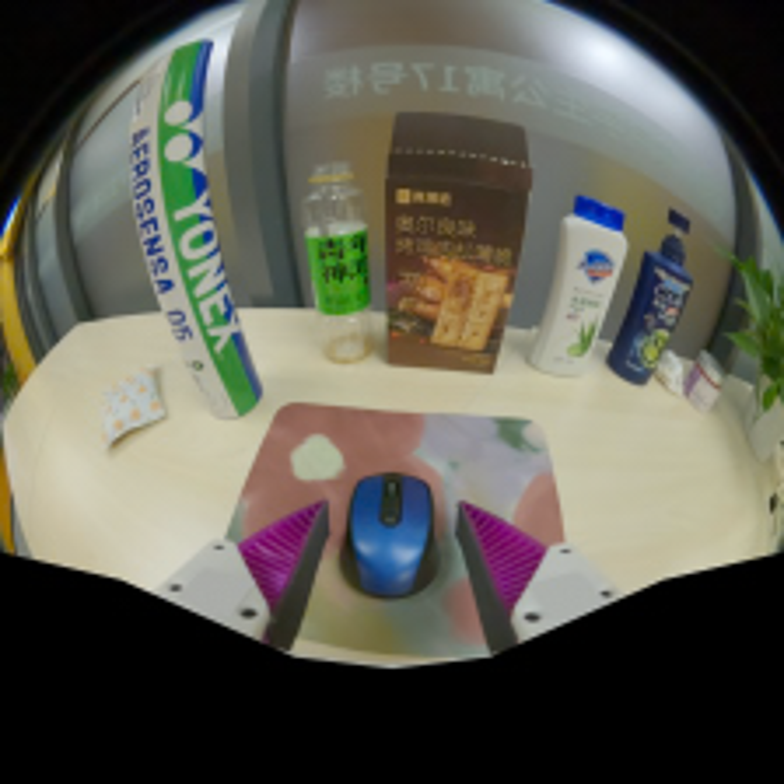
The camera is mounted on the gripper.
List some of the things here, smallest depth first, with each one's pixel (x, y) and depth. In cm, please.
blue computer mouse: [386, 551]; 15.4 cm
brown snack box: [460, 187]; 19.6 cm
white bottle: [593, 243]; 21.1 cm
clear plastic bottle: [334, 208]; 22.9 cm
floral mouse pad: [306, 456]; 24.8 cm

